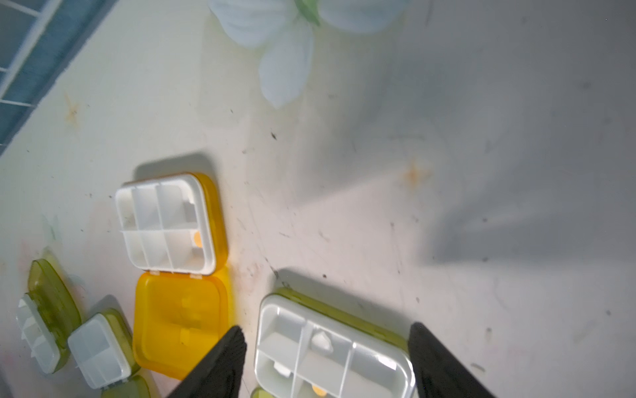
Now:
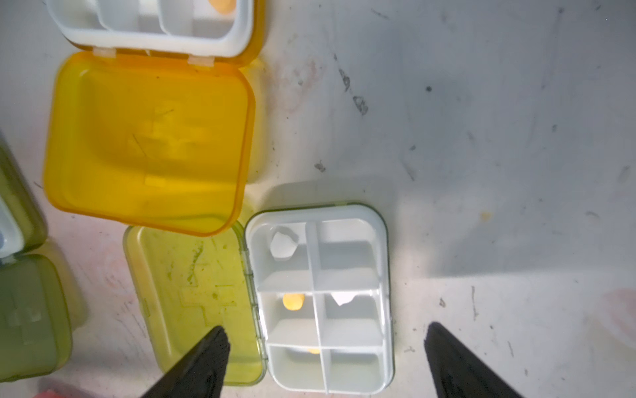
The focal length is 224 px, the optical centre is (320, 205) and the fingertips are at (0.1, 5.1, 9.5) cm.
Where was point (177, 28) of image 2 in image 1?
[181, 262]
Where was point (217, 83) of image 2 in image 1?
[205, 283]
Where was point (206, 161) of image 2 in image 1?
[208, 323]
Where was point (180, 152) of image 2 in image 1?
[197, 315]
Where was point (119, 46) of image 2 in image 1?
[160, 270]
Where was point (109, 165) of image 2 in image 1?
[164, 325]
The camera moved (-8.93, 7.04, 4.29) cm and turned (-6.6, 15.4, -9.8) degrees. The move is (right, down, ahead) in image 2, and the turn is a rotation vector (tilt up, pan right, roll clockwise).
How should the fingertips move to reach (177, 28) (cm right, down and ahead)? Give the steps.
In image 1: (181, 262)
Lens distortion: small, but non-square pixels can throw off triangulation
Depth by eye ≈ 9.4 cm
Right of the camera ≈ -6.0 cm
Down from the camera ≈ -6.9 cm
Offset = (right, down, depth) − fingertips = (-6.0, -6.9, 9.4) − (0.1, 5.1, 9.5) = (-6.1, -12.0, -0.1) cm
Would closing now pinch that exact spot? no
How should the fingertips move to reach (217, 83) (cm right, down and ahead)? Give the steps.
In image 1: (205, 283)
Lens distortion: small, but non-square pixels can throw off triangulation
Depth by eye ≈ 10.3 cm
Right of the camera ≈ -4.7 cm
Down from the camera ≈ -5.2 cm
Offset = (right, down, depth) − fingertips = (-4.7, -5.2, 10.3) − (0.1, 5.1, 9.5) = (-4.8, -10.3, 0.8) cm
Would closing now pinch that exact spot? no
